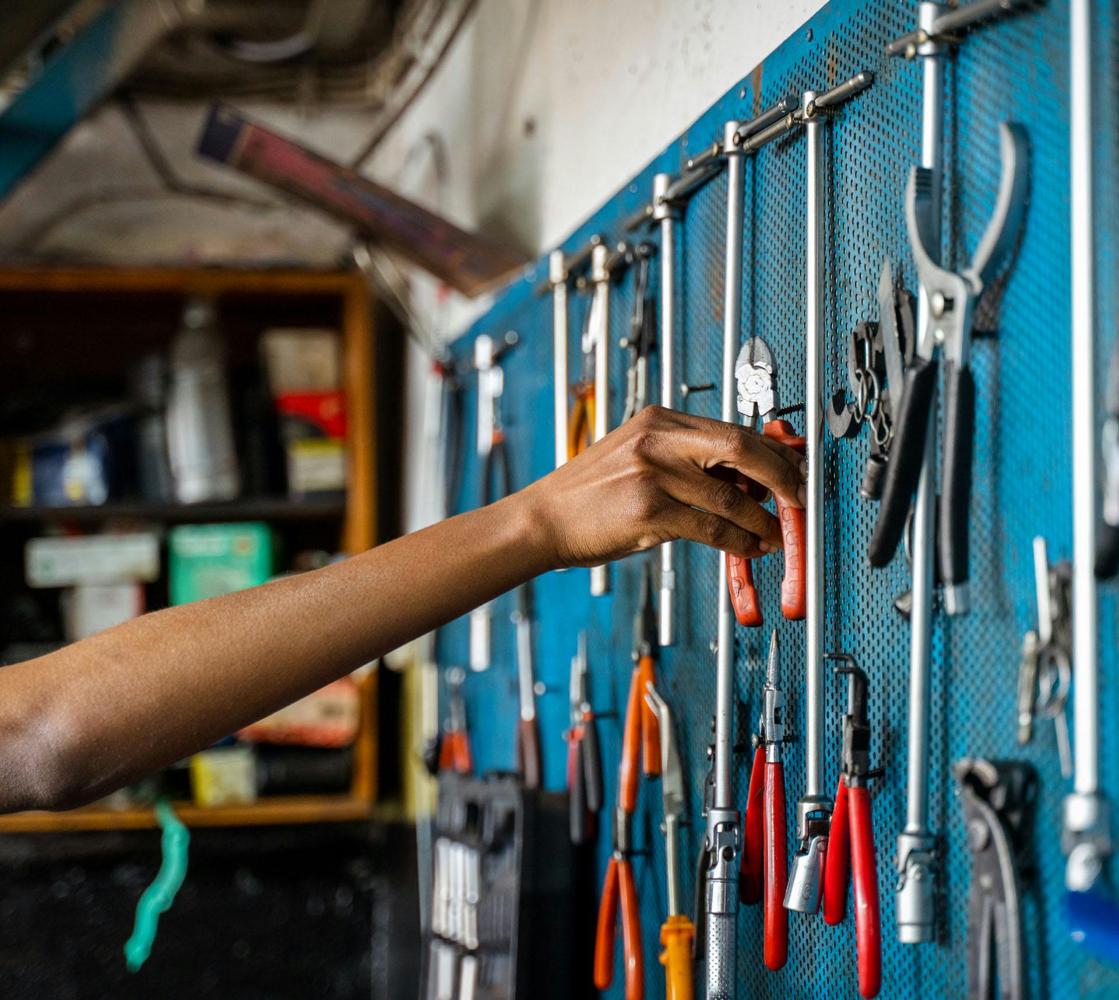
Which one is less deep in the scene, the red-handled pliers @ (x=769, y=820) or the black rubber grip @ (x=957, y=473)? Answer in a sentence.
Between the red-handled pliers @ (x=769, y=820) and the black rubber grip @ (x=957, y=473), the one that comes first in depth is the black rubber grip.
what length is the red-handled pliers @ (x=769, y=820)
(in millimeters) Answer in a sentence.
The maximum extent of the red-handled pliers @ (x=769, y=820) is roughly 215 mm.
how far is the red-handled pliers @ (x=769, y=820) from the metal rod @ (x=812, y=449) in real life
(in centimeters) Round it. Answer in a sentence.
The metal rod @ (x=812, y=449) and the red-handled pliers @ (x=769, y=820) are 24 cm apart.
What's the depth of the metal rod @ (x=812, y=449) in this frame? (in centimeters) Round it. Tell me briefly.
The metal rod @ (x=812, y=449) sits 108 cm from the camera.
